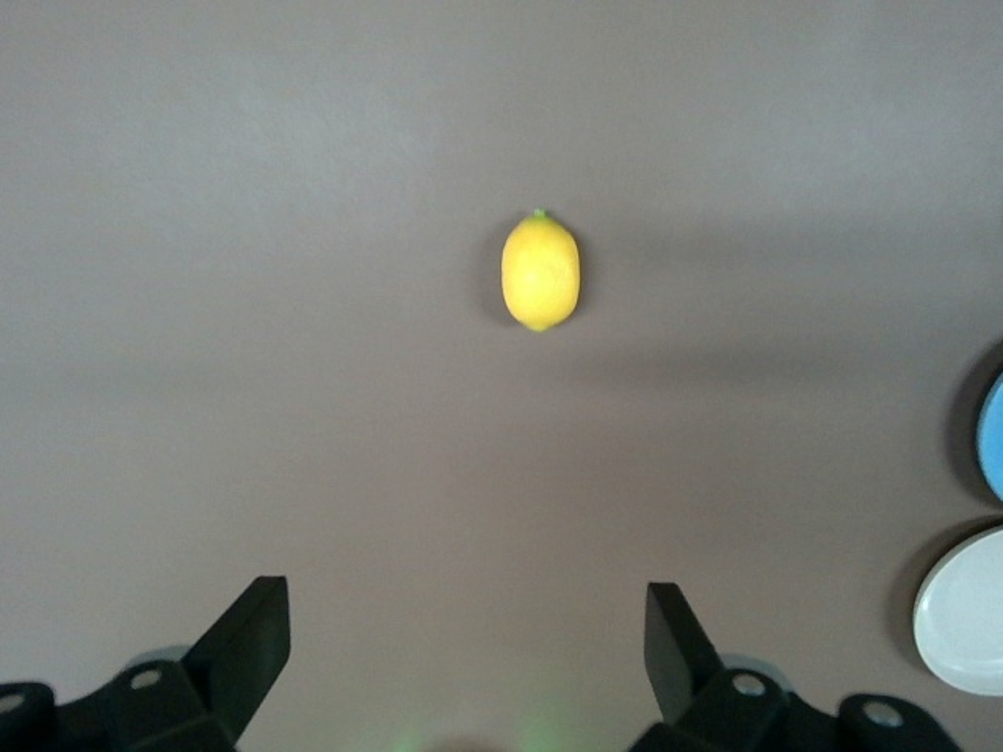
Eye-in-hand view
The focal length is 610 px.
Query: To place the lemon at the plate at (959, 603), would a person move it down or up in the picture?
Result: Down
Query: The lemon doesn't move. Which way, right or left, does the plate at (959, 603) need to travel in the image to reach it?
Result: Left
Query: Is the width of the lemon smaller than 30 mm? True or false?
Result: False
